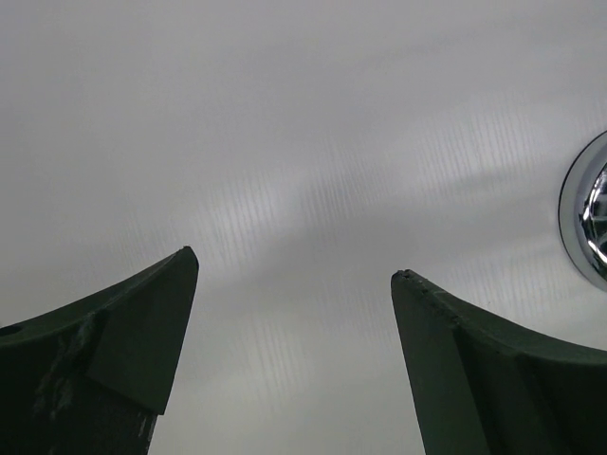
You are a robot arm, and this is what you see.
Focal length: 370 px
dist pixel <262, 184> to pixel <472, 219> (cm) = 17.3
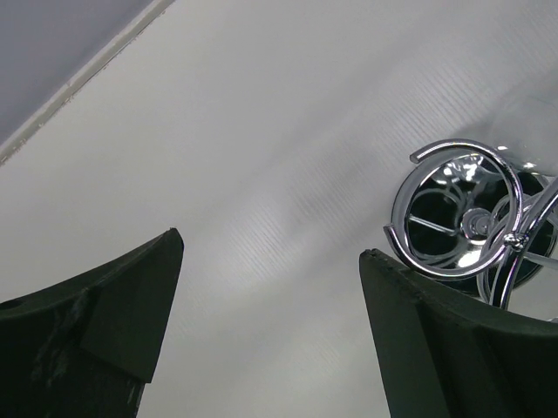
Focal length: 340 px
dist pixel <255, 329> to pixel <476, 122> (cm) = 30.8
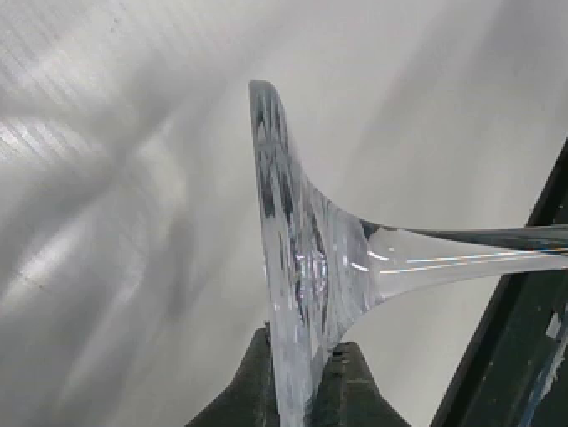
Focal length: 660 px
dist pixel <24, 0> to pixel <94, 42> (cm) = 1.6
